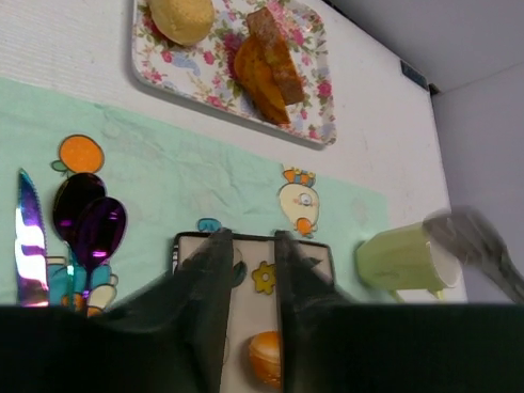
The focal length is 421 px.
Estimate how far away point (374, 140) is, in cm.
67.4
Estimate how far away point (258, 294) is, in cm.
41.7
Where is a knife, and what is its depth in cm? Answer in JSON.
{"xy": [31, 247], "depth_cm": 29.4}
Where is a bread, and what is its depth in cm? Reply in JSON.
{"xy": [266, 356], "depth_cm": 36.8}
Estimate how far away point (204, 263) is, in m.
0.113
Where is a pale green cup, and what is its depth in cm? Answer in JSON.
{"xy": [399, 257], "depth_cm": 49.8}
